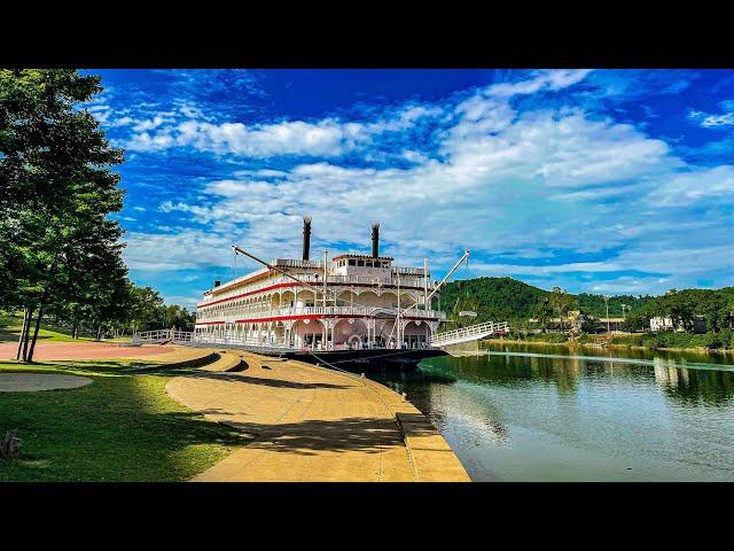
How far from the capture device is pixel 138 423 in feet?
31.3

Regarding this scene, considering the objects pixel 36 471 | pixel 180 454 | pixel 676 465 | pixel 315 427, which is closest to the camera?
pixel 36 471

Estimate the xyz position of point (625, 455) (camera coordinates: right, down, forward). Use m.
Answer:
(7.92, 5.50, 14.05)

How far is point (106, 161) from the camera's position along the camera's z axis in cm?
1673

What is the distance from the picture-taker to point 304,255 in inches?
2105

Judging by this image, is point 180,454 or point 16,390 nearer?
point 180,454

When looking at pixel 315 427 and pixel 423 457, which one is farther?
pixel 315 427

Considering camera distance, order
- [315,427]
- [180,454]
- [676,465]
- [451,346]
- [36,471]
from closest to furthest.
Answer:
1. [36,471]
2. [180,454]
3. [315,427]
4. [676,465]
5. [451,346]

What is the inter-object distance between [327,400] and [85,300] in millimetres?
12566

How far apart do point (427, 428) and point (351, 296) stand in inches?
1216

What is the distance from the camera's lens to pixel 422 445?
841cm

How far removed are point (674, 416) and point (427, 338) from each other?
20561 millimetres

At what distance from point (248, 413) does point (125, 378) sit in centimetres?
699

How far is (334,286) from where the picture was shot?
39.2 metres

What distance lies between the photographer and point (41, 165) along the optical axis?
10992 millimetres

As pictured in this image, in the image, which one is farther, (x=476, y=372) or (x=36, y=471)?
(x=476, y=372)

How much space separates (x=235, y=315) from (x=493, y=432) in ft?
154

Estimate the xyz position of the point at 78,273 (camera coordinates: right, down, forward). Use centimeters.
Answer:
(-1197, -7, 1905)

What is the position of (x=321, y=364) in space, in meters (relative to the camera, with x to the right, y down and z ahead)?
(-3.44, 6.75, 34.88)

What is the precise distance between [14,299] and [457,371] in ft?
114

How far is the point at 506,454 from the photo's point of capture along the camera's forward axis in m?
13.3

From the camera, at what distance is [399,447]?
8852 mm

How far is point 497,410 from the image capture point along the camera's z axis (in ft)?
70.4
